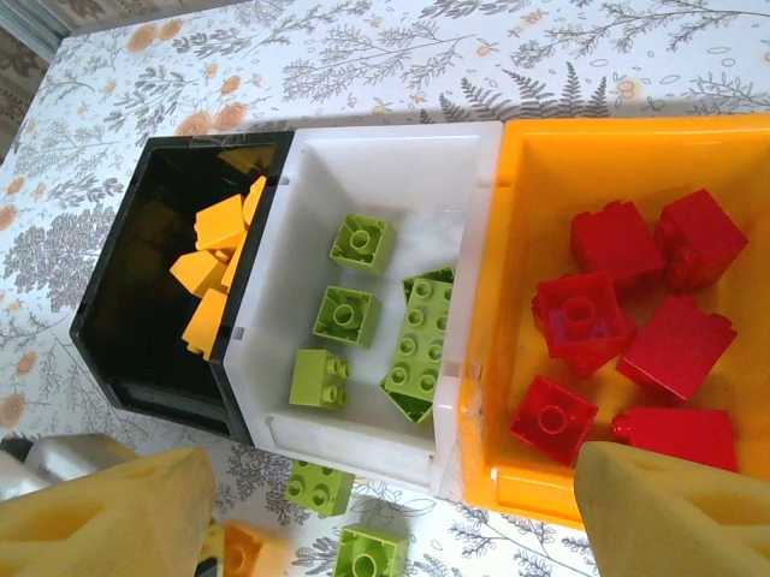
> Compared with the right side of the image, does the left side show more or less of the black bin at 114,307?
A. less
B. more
B
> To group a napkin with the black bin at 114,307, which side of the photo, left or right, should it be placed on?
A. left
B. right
A
